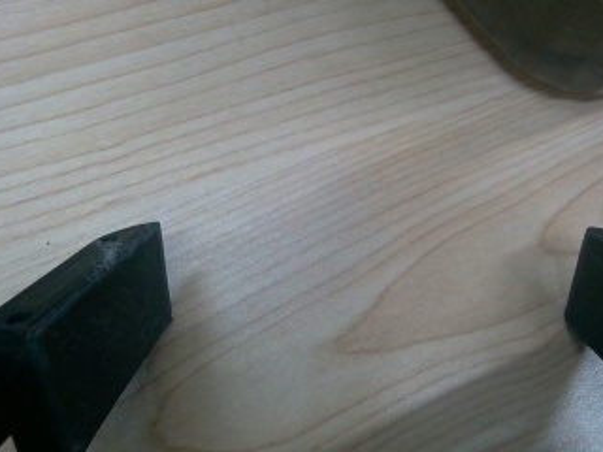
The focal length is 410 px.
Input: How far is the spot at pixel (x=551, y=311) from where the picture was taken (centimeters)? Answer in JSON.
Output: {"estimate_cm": 9.2}
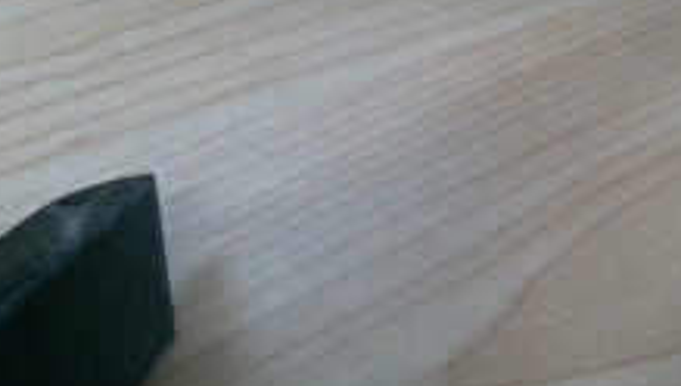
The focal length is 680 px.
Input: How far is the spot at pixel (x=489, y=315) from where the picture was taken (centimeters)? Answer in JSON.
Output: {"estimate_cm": 9.5}
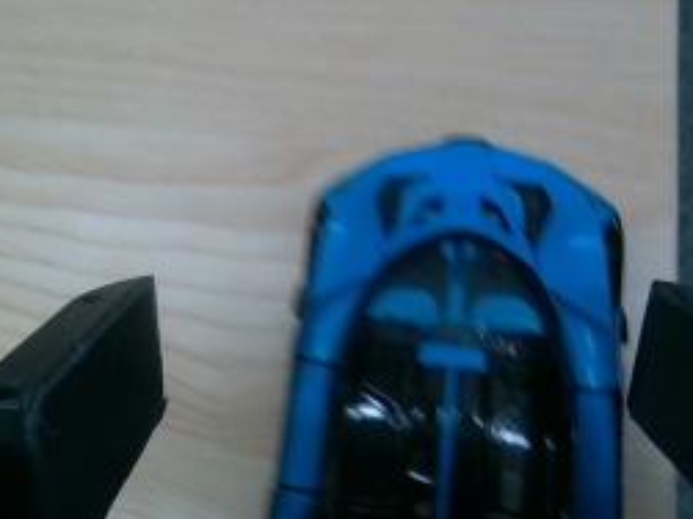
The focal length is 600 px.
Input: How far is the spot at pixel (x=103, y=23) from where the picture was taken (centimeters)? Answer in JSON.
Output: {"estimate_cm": 20.7}
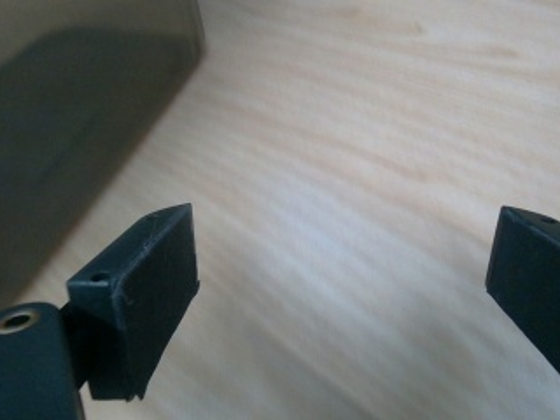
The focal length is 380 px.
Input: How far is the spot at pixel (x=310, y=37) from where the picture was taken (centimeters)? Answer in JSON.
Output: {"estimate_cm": 21.2}
